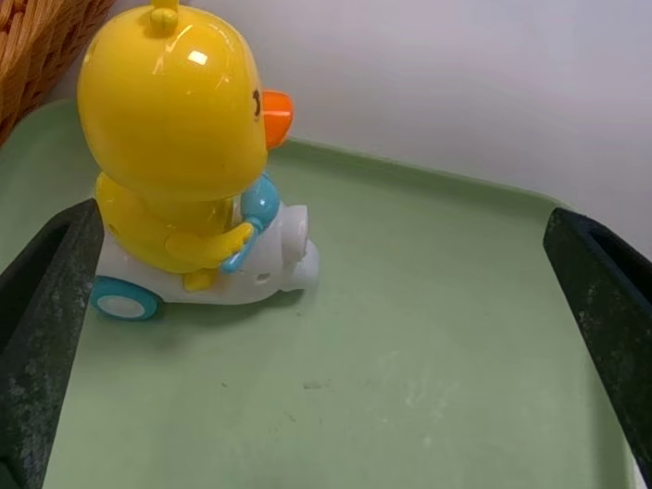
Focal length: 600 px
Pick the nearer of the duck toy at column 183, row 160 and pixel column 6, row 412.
Pixel column 6, row 412.
